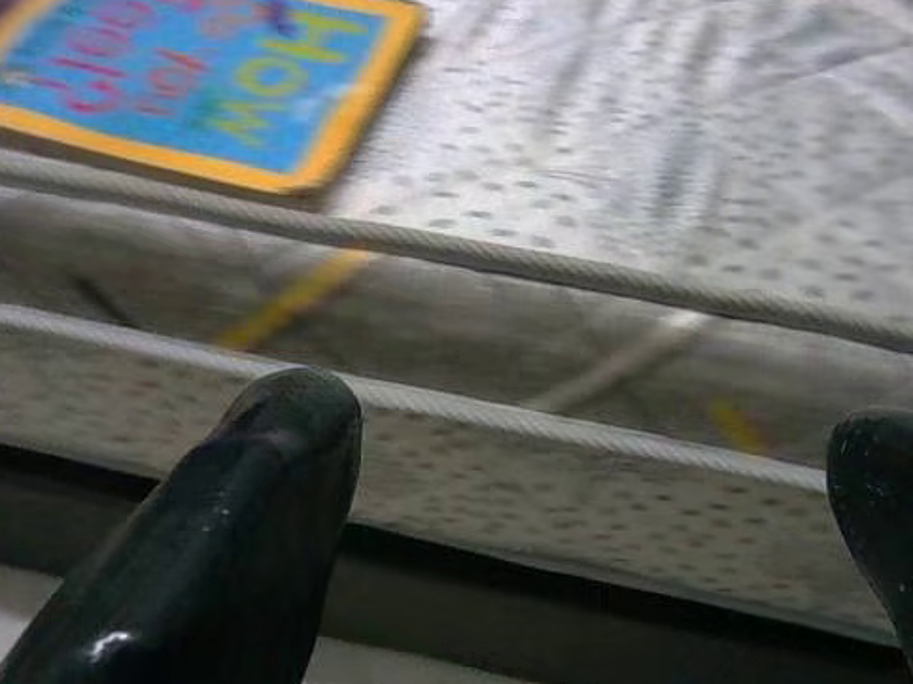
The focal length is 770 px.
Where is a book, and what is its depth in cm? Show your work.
Position in the image: (180, 57)
Endpoints: (2, 16), (374, 108)
Size in the image = sqrt((374 - 2)^2 + (108 - 16)^2) = 383 px
Actual size ≈ 18.8 cm
Distance from the camera = focal length * actual size / size in the image = 770 * 18.8 / 383 = 37.8 cm
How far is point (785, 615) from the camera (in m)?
0.449
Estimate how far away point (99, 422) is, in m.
0.416
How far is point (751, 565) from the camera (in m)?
0.409
